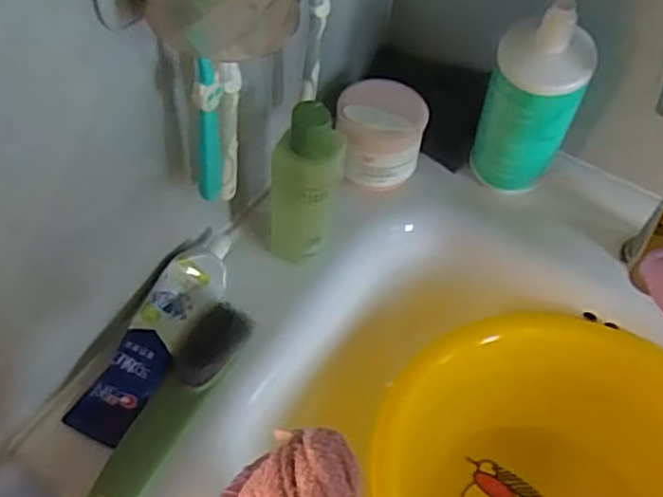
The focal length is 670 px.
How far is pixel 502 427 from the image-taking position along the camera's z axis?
58.1cm

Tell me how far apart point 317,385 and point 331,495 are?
270 mm

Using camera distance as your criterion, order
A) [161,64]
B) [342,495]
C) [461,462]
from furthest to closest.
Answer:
1. [461,462]
2. [161,64]
3. [342,495]

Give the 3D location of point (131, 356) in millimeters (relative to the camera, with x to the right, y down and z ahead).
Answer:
(-136, 73, 455)

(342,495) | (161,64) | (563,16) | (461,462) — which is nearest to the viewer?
(342,495)

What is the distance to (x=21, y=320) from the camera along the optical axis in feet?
1.267

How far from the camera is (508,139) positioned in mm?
536

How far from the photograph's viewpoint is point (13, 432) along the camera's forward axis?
432 millimetres

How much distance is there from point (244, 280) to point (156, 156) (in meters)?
0.158

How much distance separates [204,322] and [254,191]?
0.142 metres

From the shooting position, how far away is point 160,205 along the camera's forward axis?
460 mm

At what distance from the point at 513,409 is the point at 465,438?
0.049 meters

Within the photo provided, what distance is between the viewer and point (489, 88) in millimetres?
525

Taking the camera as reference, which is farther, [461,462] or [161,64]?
[461,462]

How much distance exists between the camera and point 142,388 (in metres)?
0.452

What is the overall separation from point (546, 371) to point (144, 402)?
337mm

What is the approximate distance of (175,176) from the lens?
0.454 meters

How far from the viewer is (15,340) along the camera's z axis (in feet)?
1.277

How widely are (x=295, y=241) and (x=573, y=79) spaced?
23.1cm

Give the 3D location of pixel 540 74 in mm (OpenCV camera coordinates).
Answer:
(147, -123, 478)

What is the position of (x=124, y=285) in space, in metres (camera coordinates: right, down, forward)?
(-0.145, 0.026, 0.468)

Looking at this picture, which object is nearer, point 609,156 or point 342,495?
point 342,495

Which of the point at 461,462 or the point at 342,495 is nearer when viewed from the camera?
the point at 342,495
